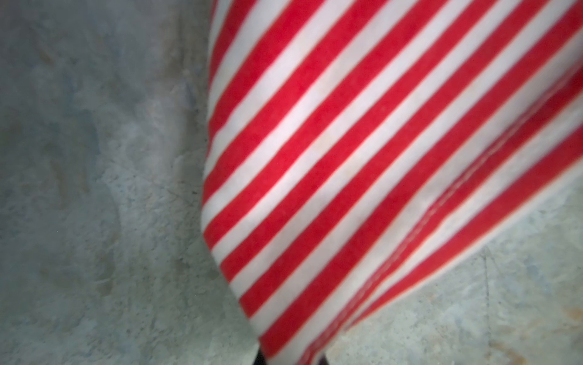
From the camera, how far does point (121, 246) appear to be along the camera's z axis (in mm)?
84

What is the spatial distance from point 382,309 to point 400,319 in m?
0.01

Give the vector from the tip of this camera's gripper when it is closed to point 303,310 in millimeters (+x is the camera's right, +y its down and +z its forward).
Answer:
(6, -9, -20)

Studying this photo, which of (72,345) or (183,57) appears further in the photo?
(72,345)

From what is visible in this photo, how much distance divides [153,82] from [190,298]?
0.08m

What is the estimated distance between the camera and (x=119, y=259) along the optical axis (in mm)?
86

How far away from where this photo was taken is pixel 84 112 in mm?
72

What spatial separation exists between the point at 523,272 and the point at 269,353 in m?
0.13

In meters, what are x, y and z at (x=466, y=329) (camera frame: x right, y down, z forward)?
(0.095, 0.071, 0.108)

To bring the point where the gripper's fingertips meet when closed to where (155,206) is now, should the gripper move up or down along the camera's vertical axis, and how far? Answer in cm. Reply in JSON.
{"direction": "up", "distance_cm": 4.3}

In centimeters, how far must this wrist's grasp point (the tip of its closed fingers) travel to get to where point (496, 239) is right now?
10.2

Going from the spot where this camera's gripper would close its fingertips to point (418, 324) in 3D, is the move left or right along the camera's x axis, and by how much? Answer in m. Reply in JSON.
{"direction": "right", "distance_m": 0.068}

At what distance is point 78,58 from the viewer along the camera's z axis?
6.8cm

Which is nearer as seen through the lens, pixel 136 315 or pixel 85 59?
pixel 85 59

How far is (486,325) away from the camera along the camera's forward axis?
0.11 metres

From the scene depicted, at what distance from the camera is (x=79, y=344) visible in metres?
0.09

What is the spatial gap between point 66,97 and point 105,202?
0.04 metres

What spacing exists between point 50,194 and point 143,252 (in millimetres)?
39

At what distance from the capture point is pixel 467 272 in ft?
0.33

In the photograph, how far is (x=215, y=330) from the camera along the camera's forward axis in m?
0.10

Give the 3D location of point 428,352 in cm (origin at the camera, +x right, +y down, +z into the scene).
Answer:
(7.6, 8.4, 11.0)

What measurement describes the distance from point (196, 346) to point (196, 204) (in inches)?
2.69

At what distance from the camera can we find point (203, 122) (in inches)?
2.96

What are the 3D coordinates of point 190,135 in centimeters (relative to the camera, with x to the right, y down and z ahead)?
(-3.6, -1.7, 7.6)
